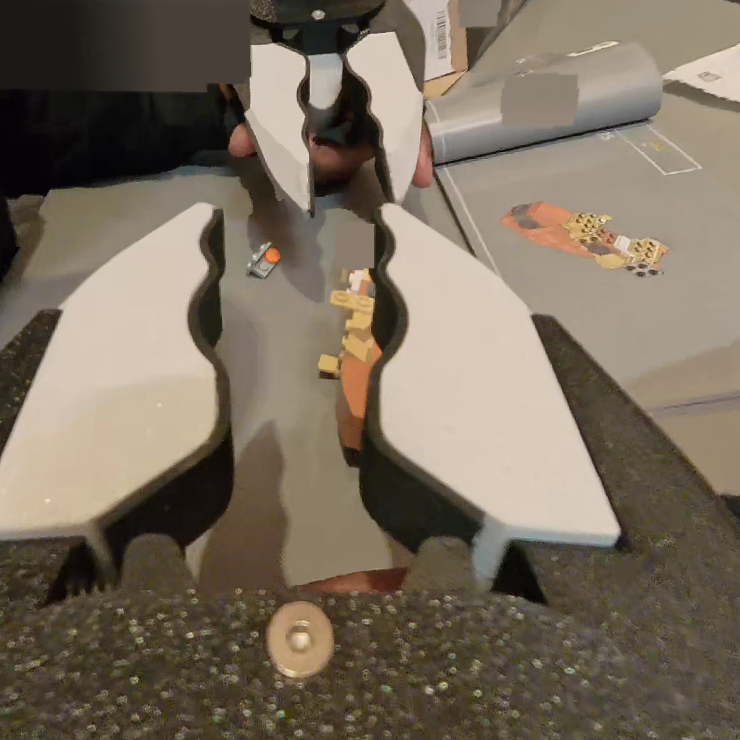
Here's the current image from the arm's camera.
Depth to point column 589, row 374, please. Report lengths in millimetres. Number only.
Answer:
89
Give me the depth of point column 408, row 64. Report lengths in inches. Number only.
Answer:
9.3
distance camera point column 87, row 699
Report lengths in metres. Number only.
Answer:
0.050
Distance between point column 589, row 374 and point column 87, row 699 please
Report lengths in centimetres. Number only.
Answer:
7.3
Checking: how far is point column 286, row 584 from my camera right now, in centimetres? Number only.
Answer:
18.5
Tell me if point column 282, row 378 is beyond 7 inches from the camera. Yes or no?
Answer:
Yes.
